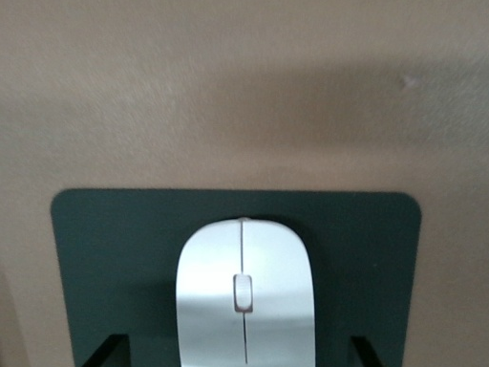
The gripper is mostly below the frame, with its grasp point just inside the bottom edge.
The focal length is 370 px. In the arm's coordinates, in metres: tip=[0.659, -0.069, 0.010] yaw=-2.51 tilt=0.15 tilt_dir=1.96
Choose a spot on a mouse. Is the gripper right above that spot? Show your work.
Mouse: at (244, 288)
Where the gripper would land: (238, 356)
Gap right in the picture ≈ 0.004 m
Gap up in the picture ≈ 0.036 m
Picture right, in the arm's axes = (cos(yaw), sin(yaw)) = (cos(-2.51), sin(-2.51)) = (-0.807, -0.590)
Picture up, in the arm's axes = (-sin(yaw), cos(yaw)) = (0.590, -0.807)
Move = gap right · picture right + gap up · picture up = 0.004 · (-0.807, -0.590) + 0.036 · (0.590, -0.807) = (0.018, -0.031) m
Target = tip + move = (0.659, -0.069) + (0.018, -0.031) = (0.677, -0.100) m
Distance to move = √(0.018² + (-0.031)²) = 0.036 m
Lined up (within 0.02 m)? 0.036 ≥ 0.02, so no
